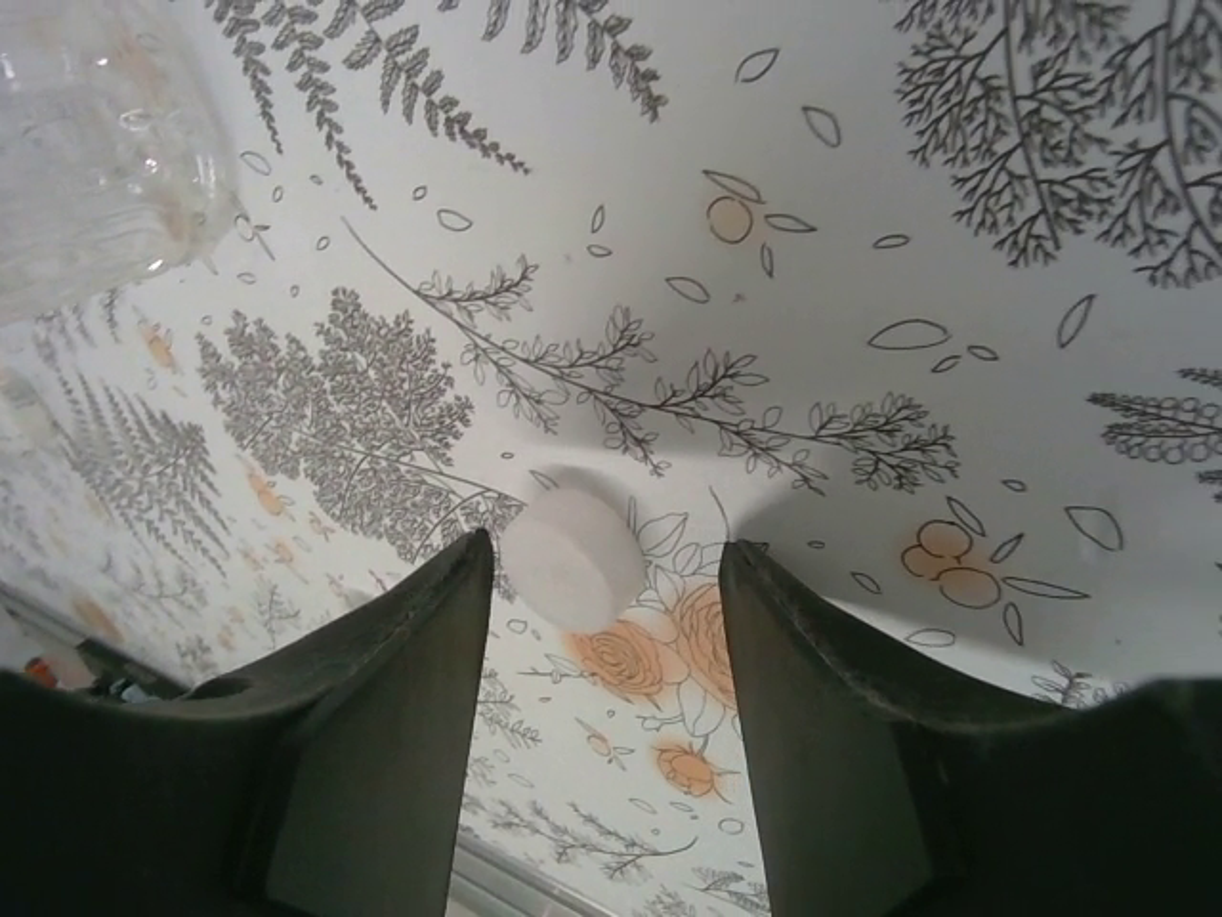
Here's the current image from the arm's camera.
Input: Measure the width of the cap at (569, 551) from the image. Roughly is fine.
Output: 3 centimeters.
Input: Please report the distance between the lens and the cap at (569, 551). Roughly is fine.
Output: 16 centimeters.
